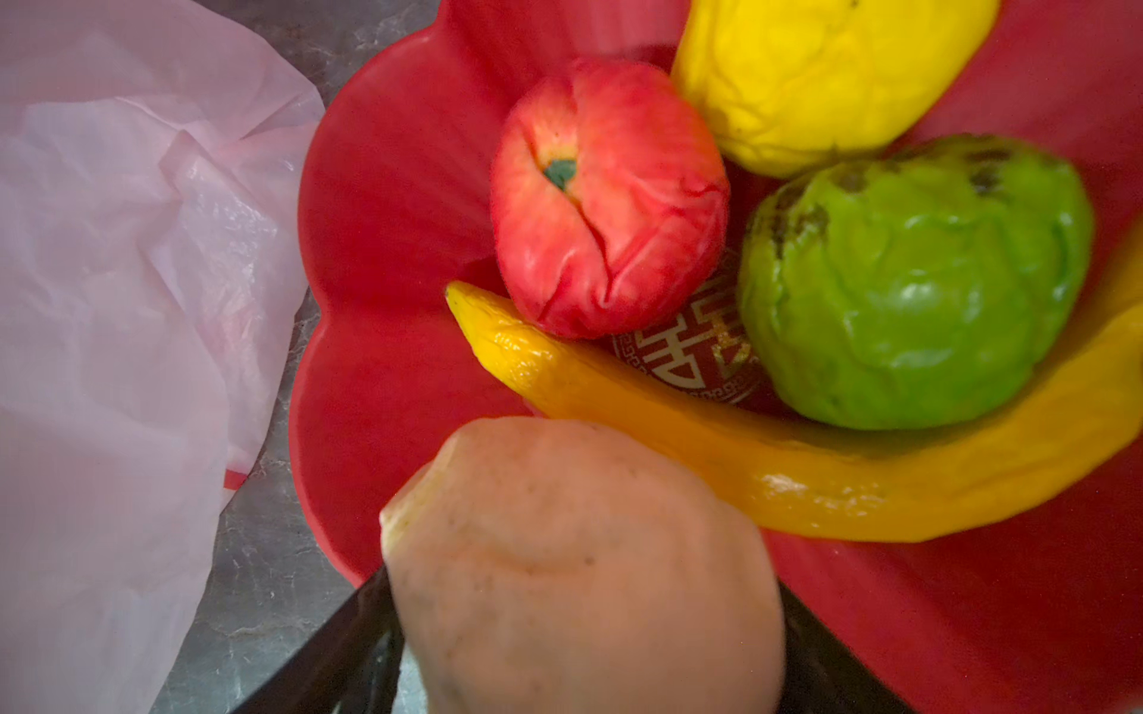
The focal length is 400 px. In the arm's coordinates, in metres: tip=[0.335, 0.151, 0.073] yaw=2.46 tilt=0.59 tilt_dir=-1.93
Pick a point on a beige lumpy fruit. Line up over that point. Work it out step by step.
Beige lumpy fruit: pixel (575, 551)
Spot straight below the gripper: (560, 576)
Gap right in the image ≈ 0.008 m
Gap up in the image ≈ 0.016 m
Image right, in the arm's axes = (cos(yaw), sin(yaw)) = (cos(2.46), sin(2.46)) = (-0.777, 0.630)
Image up, in the arm's axes = (-sin(yaw), cos(yaw)) = (-0.630, -0.777)
Move = gap right × image right + gap up × image up = 0.008 × (-0.777, 0.630) + 0.016 × (-0.630, -0.777) = (-0.016, -0.007) m
Goal = tip + move = (0.335, 0.151) + (-0.016, -0.007) = (0.319, 0.144) m
Distance to move = √((-0.016)² + (-0.007)²) = 0.017 m
Lined up before moving (within 0.02 m)? 0.017 < 0.02, so yes
